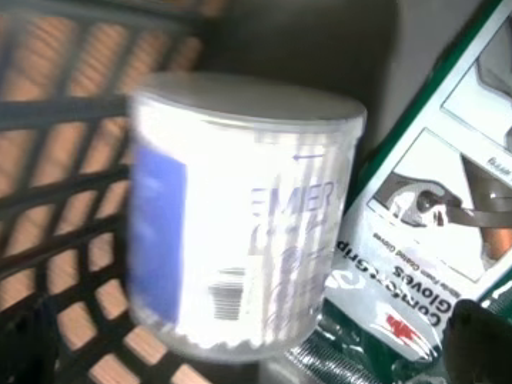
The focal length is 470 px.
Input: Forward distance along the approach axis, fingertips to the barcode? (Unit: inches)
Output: The along-axis distance from the fingertips to the barcode works out to 1.7 inches.
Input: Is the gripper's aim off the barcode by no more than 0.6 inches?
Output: no
